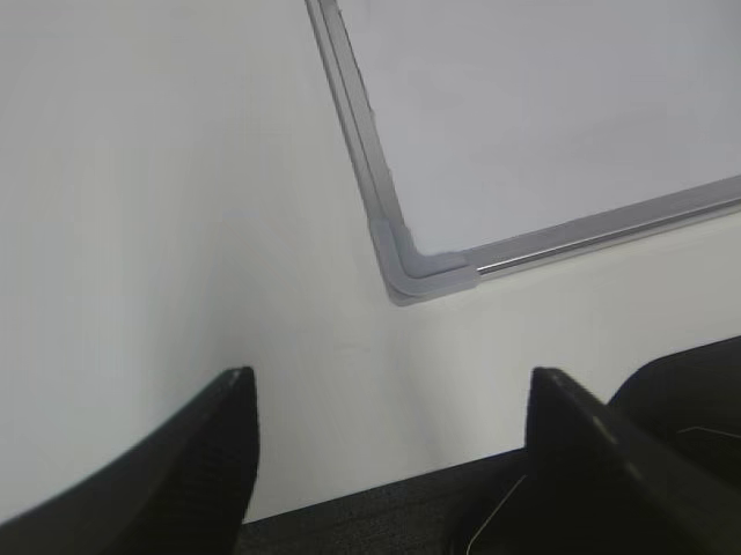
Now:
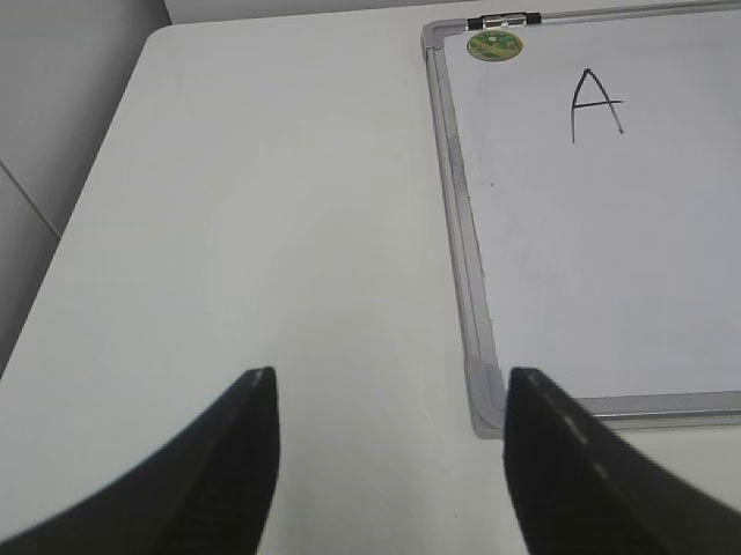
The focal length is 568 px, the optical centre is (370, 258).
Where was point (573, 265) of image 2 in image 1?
[473, 78]
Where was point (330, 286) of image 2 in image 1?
[194, 163]
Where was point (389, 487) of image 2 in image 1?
[310, 380]
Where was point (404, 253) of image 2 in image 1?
[275, 102]
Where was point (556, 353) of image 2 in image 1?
[465, 192]
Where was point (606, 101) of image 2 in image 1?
out of view
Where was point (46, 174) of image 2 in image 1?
out of view
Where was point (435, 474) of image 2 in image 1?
[356, 356]
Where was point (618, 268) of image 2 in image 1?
[524, 72]
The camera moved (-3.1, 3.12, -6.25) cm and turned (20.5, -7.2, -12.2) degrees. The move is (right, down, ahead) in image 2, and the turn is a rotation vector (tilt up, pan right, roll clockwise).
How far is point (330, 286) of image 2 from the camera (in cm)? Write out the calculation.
In image 1: (194, 163)
Lens distortion: small
Without the rotation = (194, 163) rotated by (-20.5, 7.2, 12.2) degrees = (272, 340)
Disparity in x = 272 - 330 = -58 px
Pixels from centre = 272 - 370 = -98 px
Depth = (focal length * move right - pixels from centre * move ahead) / disparity = (568 * (-3.1) - (-98) * (-6.25)) / (-58) = (-1760.8 - 612.5) / (-58) = -2373.3 / (-58) = 40.9 cm
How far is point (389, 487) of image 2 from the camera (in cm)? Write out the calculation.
In image 1: (310, 380)
Lens distortion: small
Without the rotation = (310, 380) rotated by (-20.5, 7.2, 12.2) degrees = (326, 607)
Disparity in y = 607 - 487 = 120 px
Pixels from centre = 607 - 258 = 349 px
Depth = (focal length * move down - pixels from centre * move ahead) / disparity = (568 * 3.12 - 349 * (-6.25)) / 120 = (1772.16 - (-2181.25)) / 120 = 3953.41 / 120 = 32.9 cm
